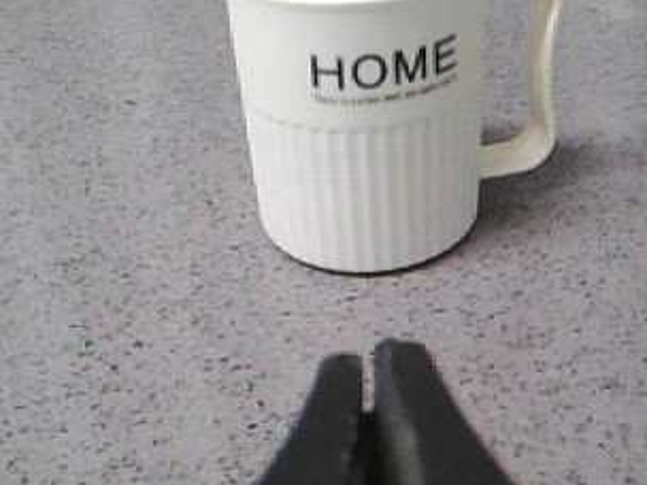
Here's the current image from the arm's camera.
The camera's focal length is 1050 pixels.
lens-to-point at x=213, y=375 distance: 306 millimeters
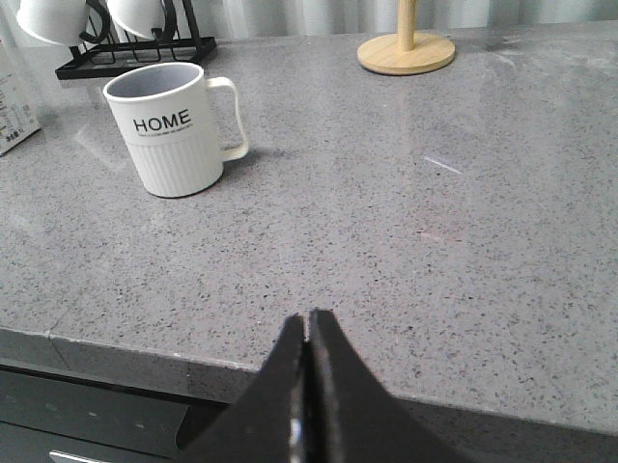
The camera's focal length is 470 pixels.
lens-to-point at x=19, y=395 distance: 397 millimeters
